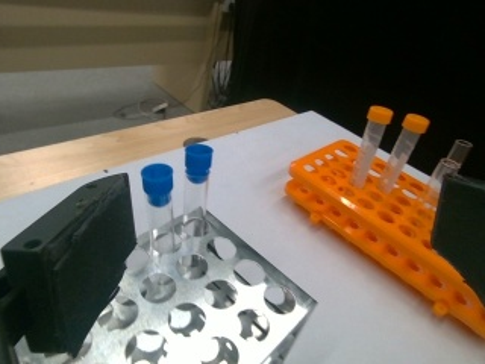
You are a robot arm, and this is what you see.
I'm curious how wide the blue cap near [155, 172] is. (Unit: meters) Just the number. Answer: 0.014
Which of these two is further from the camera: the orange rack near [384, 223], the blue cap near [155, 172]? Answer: orange rack
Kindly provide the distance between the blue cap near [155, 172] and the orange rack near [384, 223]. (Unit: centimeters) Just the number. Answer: 22.2
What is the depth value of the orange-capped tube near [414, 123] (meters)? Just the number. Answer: 0.305
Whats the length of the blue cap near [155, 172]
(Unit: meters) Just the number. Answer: 0.023
